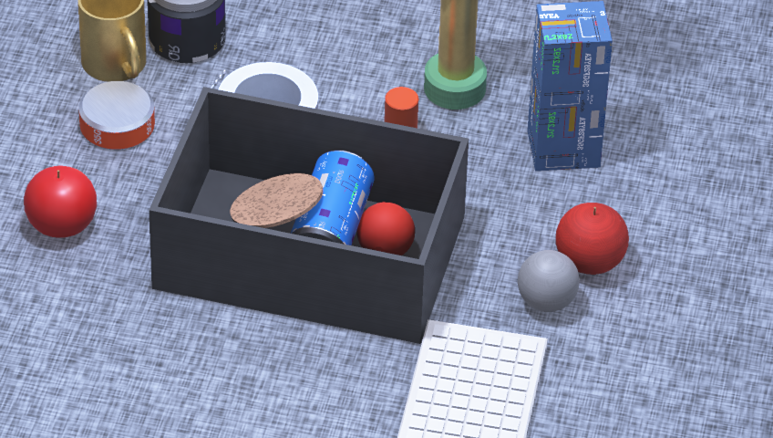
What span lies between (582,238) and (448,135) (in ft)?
0.606

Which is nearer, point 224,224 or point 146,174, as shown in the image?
point 224,224

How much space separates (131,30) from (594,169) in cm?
55.0

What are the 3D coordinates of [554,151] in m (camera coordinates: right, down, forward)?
(0.188, -0.076, 3.707)

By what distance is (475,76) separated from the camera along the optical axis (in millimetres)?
3786

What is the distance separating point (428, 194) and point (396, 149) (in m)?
0.071

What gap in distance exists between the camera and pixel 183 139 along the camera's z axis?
3.577 meters

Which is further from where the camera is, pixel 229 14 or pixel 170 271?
pixel 229 14

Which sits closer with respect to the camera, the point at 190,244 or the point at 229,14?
the point at 190,244

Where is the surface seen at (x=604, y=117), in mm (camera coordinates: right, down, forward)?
(243, -113, 3678)

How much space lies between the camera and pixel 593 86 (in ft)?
11.953

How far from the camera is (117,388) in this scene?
3.480m

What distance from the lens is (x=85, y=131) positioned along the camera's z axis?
3.735 meters

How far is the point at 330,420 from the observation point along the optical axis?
345.5 cm

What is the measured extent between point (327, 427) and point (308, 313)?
0.505 feet

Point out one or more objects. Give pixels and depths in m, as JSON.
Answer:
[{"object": "mug", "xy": [112, 38], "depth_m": 3.769}, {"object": "can", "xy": [117, 115], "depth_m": 3.726}]

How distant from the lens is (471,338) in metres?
3.519

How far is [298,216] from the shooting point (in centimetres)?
352.2
